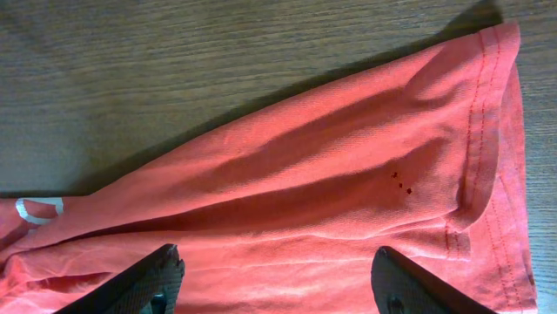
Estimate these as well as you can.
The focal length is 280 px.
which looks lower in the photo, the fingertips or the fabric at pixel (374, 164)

the fingertips

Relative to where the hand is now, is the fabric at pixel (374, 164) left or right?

right

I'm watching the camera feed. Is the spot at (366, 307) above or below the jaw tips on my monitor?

below

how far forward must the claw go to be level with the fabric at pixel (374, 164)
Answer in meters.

0.094 m

